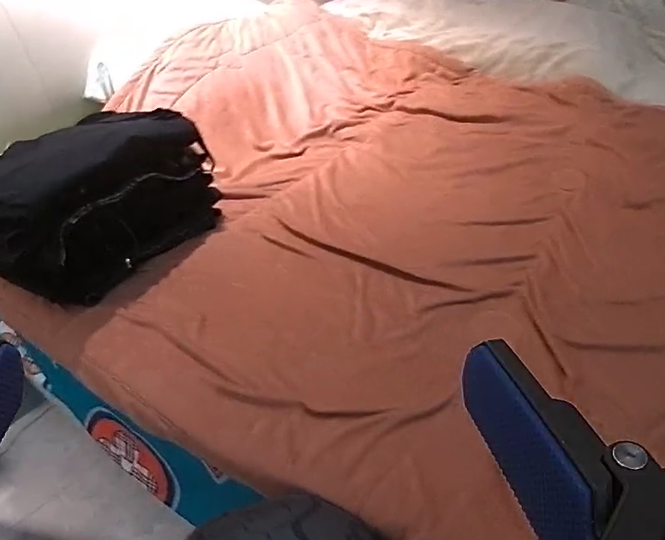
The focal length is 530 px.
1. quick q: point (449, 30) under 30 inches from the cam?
No.
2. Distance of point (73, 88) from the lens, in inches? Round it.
41 inches.
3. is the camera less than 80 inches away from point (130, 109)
Yes.
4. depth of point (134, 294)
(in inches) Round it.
23 inches.
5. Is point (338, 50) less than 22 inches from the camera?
No.
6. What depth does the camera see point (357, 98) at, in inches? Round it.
42 inches.
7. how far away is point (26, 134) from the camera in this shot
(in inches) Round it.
39 inches.
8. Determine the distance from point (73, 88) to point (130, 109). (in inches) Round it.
11 inches.
